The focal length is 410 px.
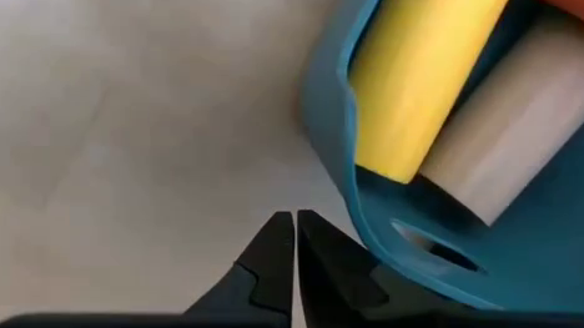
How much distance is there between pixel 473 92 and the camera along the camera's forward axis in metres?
0.131

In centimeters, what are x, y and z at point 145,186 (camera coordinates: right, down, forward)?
(-4.5, 0.7, 12.2)

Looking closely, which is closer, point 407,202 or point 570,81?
point 570,81

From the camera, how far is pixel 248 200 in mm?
135

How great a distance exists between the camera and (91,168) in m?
0.115

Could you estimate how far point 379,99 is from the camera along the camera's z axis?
0.110m

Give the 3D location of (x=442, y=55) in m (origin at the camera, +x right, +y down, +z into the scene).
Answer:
(0.038, -0.028, 0.107)

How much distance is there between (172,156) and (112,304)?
57mm

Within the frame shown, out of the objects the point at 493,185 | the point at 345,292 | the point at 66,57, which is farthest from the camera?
the point at 493,185

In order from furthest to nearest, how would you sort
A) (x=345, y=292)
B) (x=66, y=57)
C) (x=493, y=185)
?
1. (x=493, y=185)
2. (x=66, y=57)
3. (x=345, y=292)

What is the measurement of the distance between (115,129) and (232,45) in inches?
1.65

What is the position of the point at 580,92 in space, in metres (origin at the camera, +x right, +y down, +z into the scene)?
(0.079, -0.020, 0.118)

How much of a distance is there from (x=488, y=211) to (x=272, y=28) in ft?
0.270

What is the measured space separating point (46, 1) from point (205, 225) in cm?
8.0

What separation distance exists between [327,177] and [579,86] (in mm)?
75

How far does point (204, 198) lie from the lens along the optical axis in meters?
0.130

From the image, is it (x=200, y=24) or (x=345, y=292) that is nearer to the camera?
(x=345, y=292)

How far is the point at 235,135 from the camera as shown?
0.412 ft

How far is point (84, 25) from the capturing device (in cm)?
10.1

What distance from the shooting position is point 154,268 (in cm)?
13.3

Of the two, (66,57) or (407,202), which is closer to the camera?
(66,57)

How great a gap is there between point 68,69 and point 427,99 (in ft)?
0.316

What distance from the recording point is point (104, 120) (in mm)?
111
